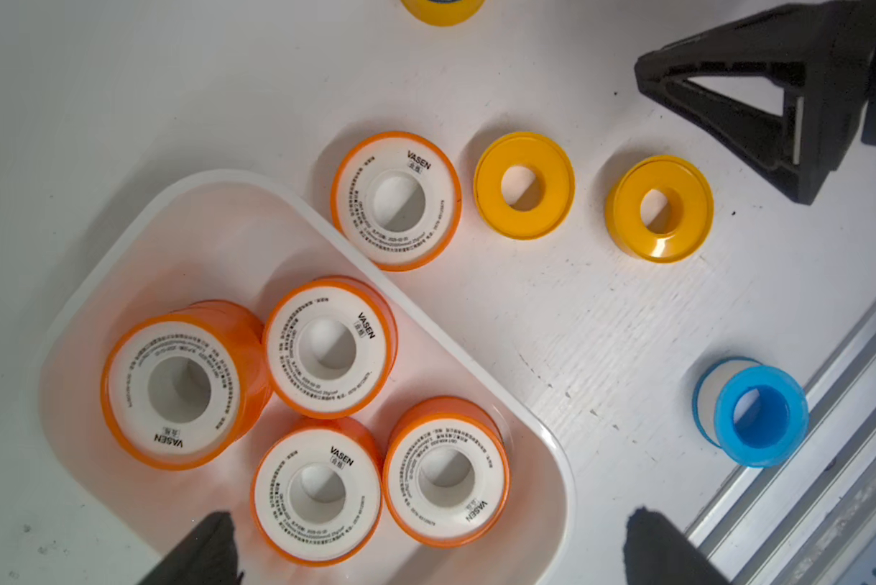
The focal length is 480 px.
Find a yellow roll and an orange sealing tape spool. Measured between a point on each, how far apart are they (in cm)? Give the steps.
Yellow roll: pixel (443, 1), depth ≈ 26.2 cm
Orange sealing tape spool: pixel (185, 378), depth ≈ 24.8 cm
Gap in the image plane ≈ 23.0 cm
Depth gap = 26.2 - 24.8 = 1.4 cm
Distance = √(gap in the image plane² + depth gap²) = √(23.0² + 1.4²) = 23.0 cm
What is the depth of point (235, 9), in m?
0.276
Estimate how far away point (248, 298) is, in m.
0.280
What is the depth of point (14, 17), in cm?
27.4
